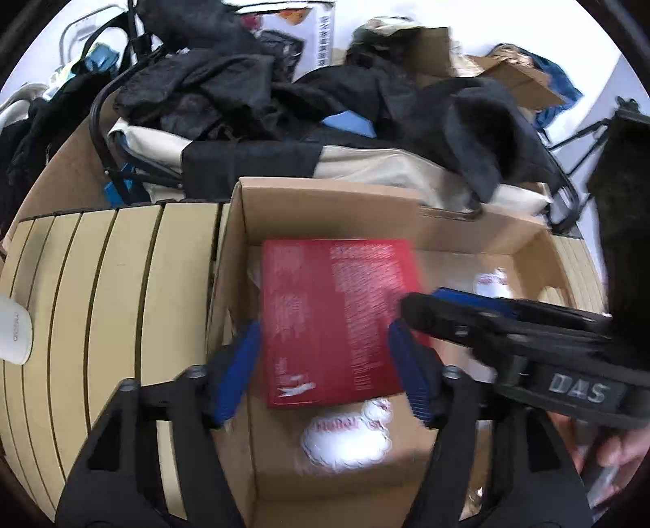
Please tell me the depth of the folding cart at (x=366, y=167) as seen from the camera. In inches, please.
10.0 in from the camera.

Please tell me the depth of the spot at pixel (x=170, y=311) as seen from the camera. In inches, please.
6.0 in from the camera.

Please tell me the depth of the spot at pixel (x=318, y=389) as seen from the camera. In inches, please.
4.5 in from the camera.

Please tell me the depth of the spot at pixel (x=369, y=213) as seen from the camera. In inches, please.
6.2 in from the camera.

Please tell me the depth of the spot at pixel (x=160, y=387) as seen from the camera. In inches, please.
2.5 in from the camera.

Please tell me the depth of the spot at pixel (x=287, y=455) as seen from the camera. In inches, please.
4.9 in from the camera.

